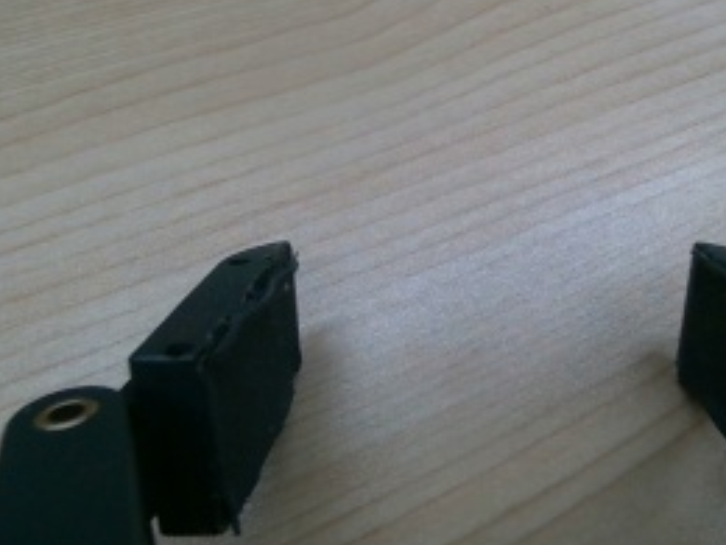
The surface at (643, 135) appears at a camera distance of 12.6 cm.
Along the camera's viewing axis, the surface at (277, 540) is 9.8 cm out.
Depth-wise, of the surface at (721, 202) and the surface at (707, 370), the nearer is the surface at (707, 370).
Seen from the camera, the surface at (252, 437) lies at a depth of 7.9 cm.
